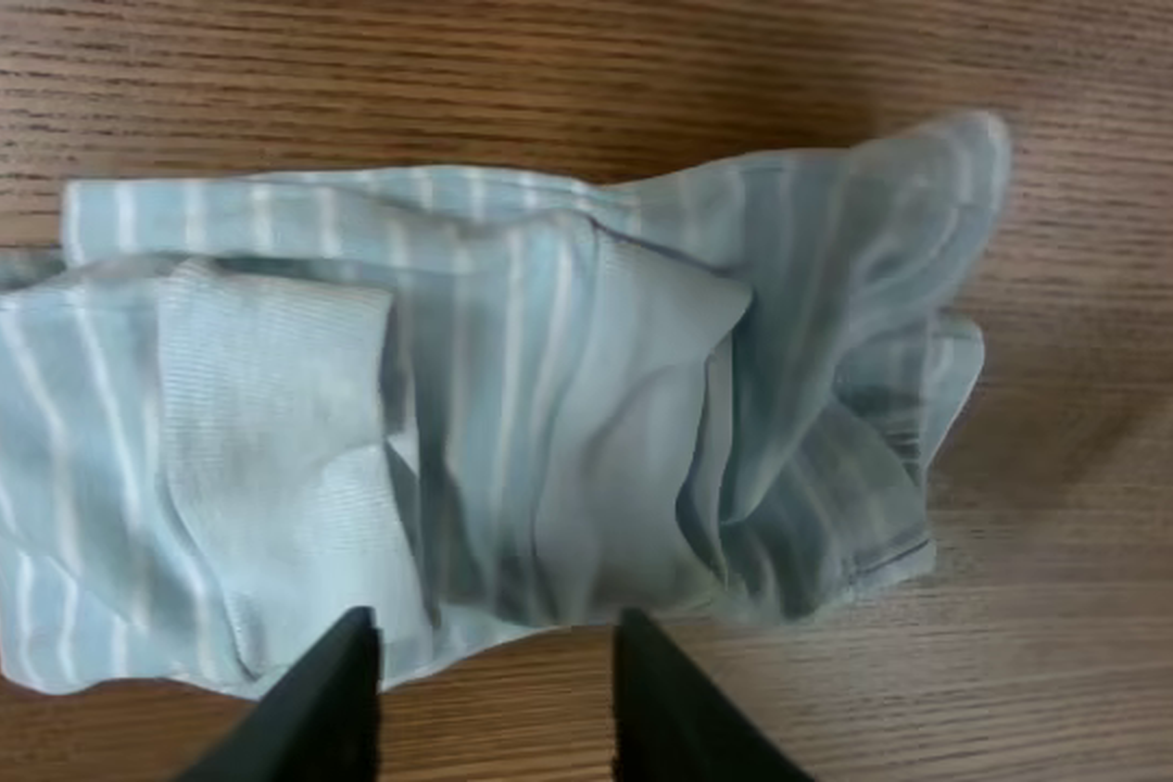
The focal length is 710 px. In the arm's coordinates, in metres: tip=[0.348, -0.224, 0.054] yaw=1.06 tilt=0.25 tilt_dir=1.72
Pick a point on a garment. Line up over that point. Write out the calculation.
Garment: pixel (494, 402)
Where the gripper would land: (453, 499)
Gap right in the image ≈ 0.008 m
Gap up in the image ≈ 0.019 m
Image right, in the arm's axes = (cos(yaw), sin(yaw)) = (cos(1.06), sin(1.06)) = (0.489, 0.872)
Image up, in the arm's axes = (-sin(yaw), cos(yaw)) = (-0.872, 0.489)
Move = gap right · image right + gap up · image up = 0.008 · (0.489, 0.872) + 0.019 · (-0.872, 0.489) = (-0.013, 0.016) m
Goal = tip + move = (0.348, -0.224) + (-0.013, 0.016) = (0.335, -0.208) m
Distance to move = √((-0.013)² + 0.016²) = 0.021 m
Lined up before moving (within 0.02 m)? 0.021 ≥ 0.02, so no
